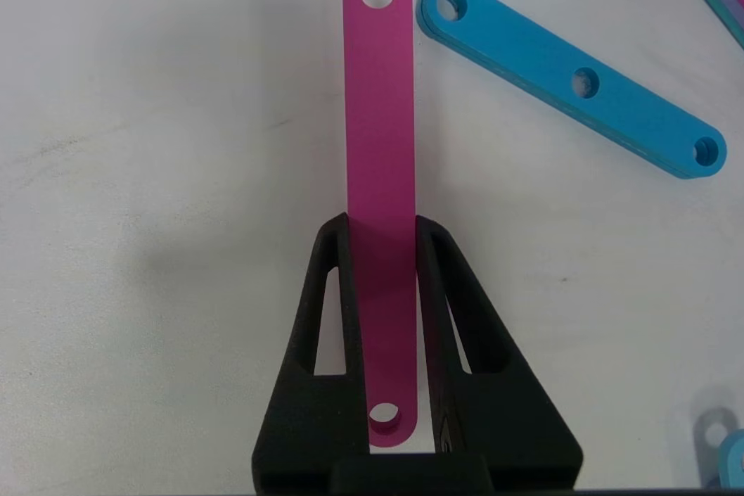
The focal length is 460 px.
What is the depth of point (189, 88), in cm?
13.2
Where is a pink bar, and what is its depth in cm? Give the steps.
Position in the image: (378, 29)
Endpoints: (350, 223), (414, 222)
Size in pixels = sqrt((414 - 350)^2 + (223 - 222)^2) = 64 px
Actual size: about 1.7 cm
Distance = focal length * actual size / size in pixels = 460 * 1.7 / 64 = 12.2 cm
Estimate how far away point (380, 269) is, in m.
0.121
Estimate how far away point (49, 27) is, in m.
0.126
